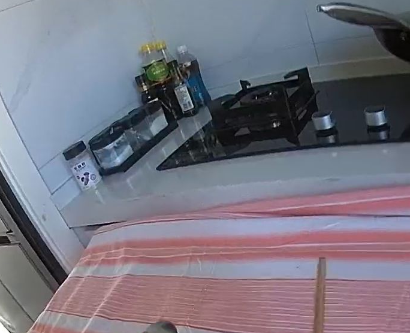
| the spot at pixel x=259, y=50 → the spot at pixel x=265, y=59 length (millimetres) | 33 |
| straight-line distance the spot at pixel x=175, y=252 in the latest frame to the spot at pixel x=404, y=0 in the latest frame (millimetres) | 803 |
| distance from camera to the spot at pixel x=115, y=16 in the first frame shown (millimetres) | 1018 |
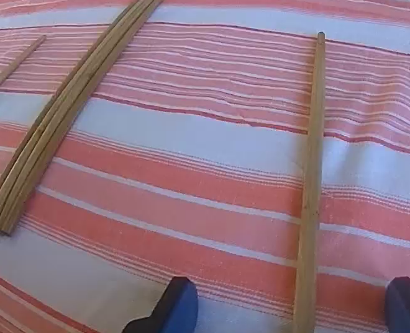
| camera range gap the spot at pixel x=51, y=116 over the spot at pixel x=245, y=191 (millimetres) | 50 |
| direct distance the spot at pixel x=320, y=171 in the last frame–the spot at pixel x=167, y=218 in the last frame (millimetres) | 63 |
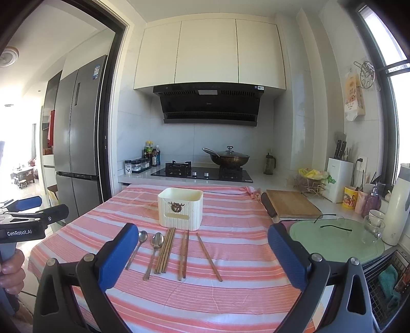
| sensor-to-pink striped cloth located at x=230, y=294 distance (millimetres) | 289 |
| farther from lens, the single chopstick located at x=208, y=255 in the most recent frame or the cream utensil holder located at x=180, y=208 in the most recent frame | cream utensil holder |
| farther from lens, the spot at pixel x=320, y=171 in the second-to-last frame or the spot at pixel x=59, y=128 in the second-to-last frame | spot at pixel x=59, y=128 in the second-to-last frame |
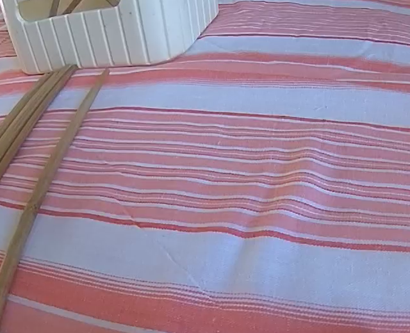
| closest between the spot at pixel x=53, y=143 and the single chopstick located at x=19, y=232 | single chopstick located at x=19, y=232 |
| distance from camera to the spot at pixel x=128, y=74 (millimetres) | 268 |
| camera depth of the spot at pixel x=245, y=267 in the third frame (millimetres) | 378 |
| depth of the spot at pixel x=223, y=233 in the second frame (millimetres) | 137 |
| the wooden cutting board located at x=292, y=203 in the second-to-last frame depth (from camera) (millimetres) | 631 |
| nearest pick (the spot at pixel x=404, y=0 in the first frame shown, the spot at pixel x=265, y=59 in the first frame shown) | spot at pixel x=404, y=0 in the first frame shown |
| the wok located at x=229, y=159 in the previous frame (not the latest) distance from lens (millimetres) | 1113 |
